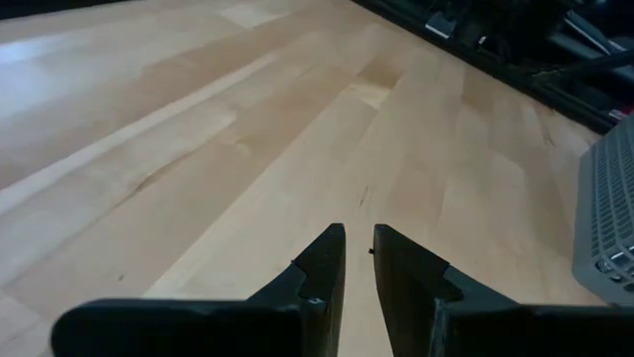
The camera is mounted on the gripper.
Quick check: how far is point <411, 108> from point <161, 76>?
Options: 1.3 inches | 2.6 inches | 10.9 inches | 5.3 inches
10.9 inches
Between point <411, 108> and point <440, 26>, which is at greater depth?
Options: point <411, 108> | point <440, 26>
point <440, 26>
Depth reading at point <136, 197>?
Options: 36.3 inches | 16.6 inches | 79.6 inches | 7.6 inches
7.6 inches
Range to point <161, 76>?
Options: 10.9 inches | 20.2 inches
10.9 inches
